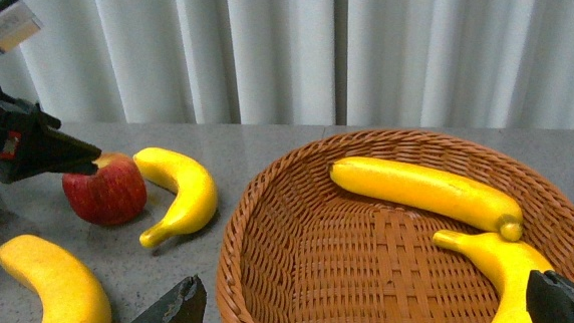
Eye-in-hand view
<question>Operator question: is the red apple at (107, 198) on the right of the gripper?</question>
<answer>no</answer>
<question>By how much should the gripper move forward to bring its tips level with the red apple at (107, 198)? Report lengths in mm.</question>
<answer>239 mm</answer>
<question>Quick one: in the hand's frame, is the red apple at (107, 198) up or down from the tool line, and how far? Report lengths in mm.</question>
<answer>down: 118 mm</answer>
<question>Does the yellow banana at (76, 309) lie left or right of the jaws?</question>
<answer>left</answer>
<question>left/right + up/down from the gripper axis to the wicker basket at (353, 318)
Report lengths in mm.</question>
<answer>right: 14 mm, down: 142 mm</answer>
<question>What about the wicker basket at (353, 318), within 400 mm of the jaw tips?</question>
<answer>yes</answer>
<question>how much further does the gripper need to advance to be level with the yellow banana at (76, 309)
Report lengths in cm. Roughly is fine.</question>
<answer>11 cm</answer>
